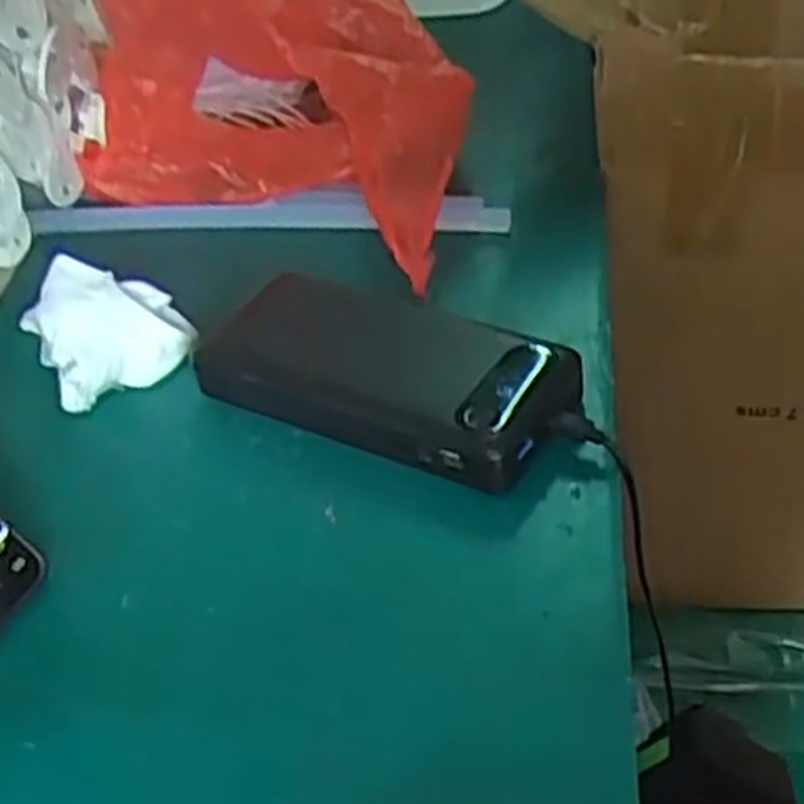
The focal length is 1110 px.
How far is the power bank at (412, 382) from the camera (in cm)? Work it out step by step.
Edge pixels: (216, 331), (553, 433)
Actual size ≈ 14.9 cm
Size in the image = √((553 − 216)² + (433 − 331)²) = 352 px
Depth = focal length × actual size / size in the image = 1110 × 14.9 / 352 = 47.0 cm
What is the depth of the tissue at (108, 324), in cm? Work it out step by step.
Edge pixels: (65, 253), (135, 389)
Actual size ≈ 6.7 cm
Size in the image = √((135 − 65)² + (389 − 253)²) = 153 px
Depth = focal length × actual size / size in the image = 1110 × 6.7 / 153 = 48.6 cm
